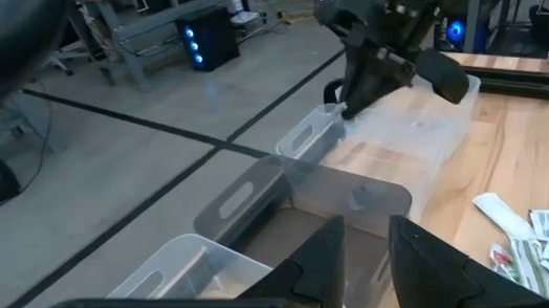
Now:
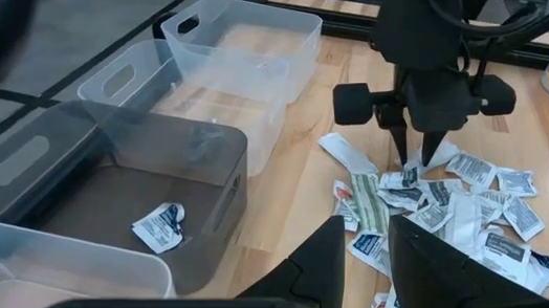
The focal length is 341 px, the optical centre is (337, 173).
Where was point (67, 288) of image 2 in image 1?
hidden
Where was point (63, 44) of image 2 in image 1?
[243, 100]
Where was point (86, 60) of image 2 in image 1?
[257, 111]
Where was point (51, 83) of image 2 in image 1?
[233, 130]
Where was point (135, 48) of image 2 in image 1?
[315, 112]
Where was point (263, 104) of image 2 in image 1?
[417, 160]
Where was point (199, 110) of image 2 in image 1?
[360, 164]
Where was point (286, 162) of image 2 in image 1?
[440, 219]
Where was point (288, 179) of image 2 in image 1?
[442, 236]
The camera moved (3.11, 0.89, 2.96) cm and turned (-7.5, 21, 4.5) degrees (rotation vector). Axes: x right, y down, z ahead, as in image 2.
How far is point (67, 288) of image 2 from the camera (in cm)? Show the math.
In image 1: hidden, so can't triangulate
Depth by eye ≈ 28.5 cm
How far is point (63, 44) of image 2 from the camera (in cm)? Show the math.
In image 1: (243, 100)
Lens distortion: small
With the camera's turn undone = (243, 100) rotated by (7.5, -21, -4.5) degrees = (68, 46)
Shift in x = 68 - 63 = 5 px, too small to triangulate
Depth by eye ≈ 223.0 cm
